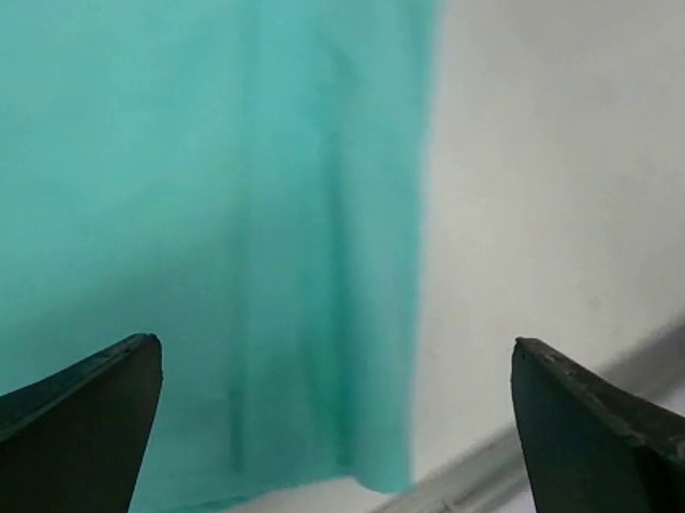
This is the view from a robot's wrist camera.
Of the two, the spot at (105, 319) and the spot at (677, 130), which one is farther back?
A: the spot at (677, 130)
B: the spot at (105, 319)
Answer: A
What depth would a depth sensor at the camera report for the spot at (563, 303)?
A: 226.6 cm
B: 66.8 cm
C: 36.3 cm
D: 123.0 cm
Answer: C
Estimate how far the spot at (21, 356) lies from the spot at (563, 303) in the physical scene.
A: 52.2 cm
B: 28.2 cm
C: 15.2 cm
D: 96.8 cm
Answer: B
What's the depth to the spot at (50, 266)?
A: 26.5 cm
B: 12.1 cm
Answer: A
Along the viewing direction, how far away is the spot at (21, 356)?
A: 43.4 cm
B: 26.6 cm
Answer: B
